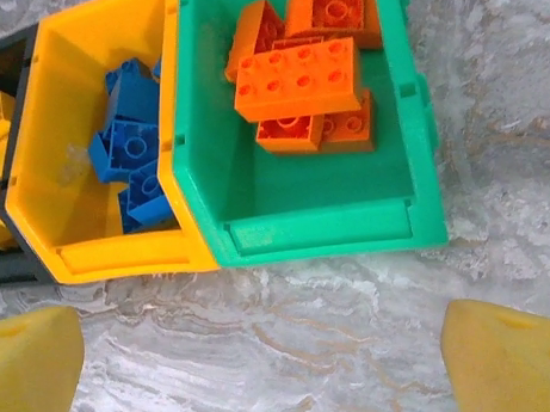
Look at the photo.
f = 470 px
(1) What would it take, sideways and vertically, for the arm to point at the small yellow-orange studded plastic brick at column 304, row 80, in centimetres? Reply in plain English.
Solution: 2.3 cm to the right and 0.4 cm up in the gripper's own frame.
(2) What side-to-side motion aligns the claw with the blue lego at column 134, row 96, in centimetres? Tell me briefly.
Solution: 8.4 cm to the left.
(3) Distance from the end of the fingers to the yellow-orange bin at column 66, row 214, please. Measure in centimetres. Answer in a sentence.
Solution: That's about 25.0 cm.
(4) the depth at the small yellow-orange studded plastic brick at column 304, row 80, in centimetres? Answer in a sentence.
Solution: I'd say 23.3 cm.
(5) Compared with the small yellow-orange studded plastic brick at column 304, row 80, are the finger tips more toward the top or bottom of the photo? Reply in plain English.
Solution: The finger tips are nearer the bottom of the photo than the small yellow-orange studded plastic brick at column 304, row 80.
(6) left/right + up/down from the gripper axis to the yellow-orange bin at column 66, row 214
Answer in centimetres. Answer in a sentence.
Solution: To center the yellow-orange bin at column 66, row 214 on the tool axis, the gripper moves 12.7 cm to the left and 9.8 cm down.
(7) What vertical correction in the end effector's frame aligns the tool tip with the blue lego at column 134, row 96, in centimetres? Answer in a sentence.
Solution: The gripper's vertical error to the blue lego at column 134, row 96, expressed in its own frame, is 3.0 cm down.
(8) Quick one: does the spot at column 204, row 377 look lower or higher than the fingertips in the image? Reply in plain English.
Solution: In the image, the spot at column 204, row 377 appears lower than the fingertips.
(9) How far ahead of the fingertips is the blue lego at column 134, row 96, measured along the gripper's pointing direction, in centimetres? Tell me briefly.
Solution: Approx. 23.3 cm.
